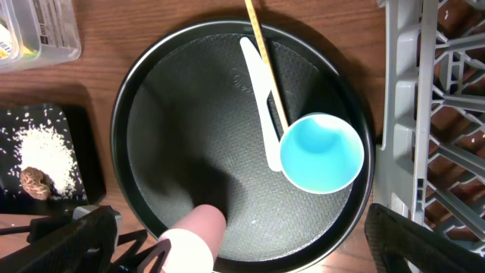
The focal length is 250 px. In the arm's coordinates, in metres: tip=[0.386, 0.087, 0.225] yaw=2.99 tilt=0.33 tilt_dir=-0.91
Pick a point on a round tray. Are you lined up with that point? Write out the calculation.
Round tray: pixel (187, 147)
Spot straight below the gripper: (279, 140)
Gap right in the picture ≈ -0.139 m
Gap up in the picture ≈ -0.035 m
Picture right, in the arm's axes = (cos(yaw), sin(yaw)) = (cos(2.99), sin(2.99)) = (-0.989, 0.151)
Picture up, in the arm's axes = (-sin(yaw), cos(yaw)) = (-0.151, -0.989)
Move = gap right × picture right + gap up × picture up = -0.139 × (-0.989, 0.151) + (-0.035) × (-0.151, -0.989) = (0.143, 0.014) m
Goal = tip + move = (0.386, 0.087) + (0.143, 0.014) = (0.529, 0.101) m
Length of the move = √(0.143² + 0.014²) = 0.144 m
Lined up (within 0.02 m)? 0.144 ≥ 0.02, so no
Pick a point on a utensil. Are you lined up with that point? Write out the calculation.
Utensil: pixel (256, 67)
Spot straight below the gripper: (279, 140)
Gap right in the picture ≈ -0.038 m
Gap up in the picture ≈ 0.074 m
Picture right, in the arm's axes = (cos(yaw), sin(yaw)) = (cos(2.99), sin(2.99)) = (-0.989, 0.151)
Picture up, in the arm's axes = (-sin(yaw), cos(yaw)) = (-0.151, -0.989)
Move = gap right × picture right + gap up × picture up = -0.038 × (-0.989, 0.151) + 0.074 × (-0.151, -0.989) = (0.026, -0.079) m
Goal = tip + move = (0.386, 0.087) + (0.026, -0.079) = (0.412, 0.008) m
Length of the move = √(0.026² + (-0.079)²) = 0.083 m
Lined up (within 0.02 m)? 0.083 ≥ 0.02, so no
